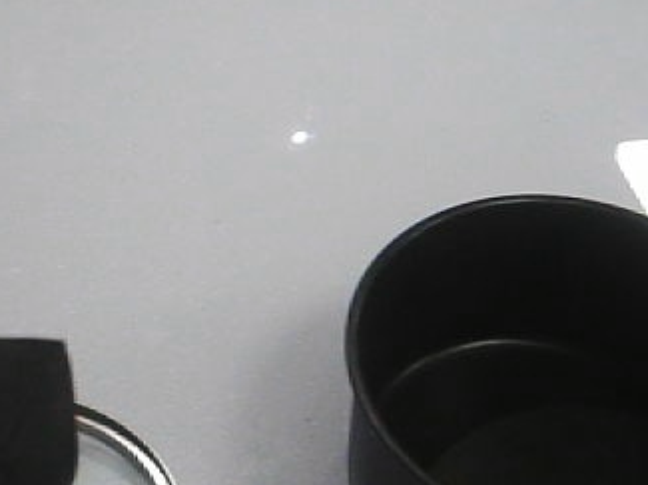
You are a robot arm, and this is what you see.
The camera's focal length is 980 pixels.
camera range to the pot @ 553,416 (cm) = 42.1
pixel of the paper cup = Paper cup not found
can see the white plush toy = No
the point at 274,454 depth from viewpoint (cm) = 41.3
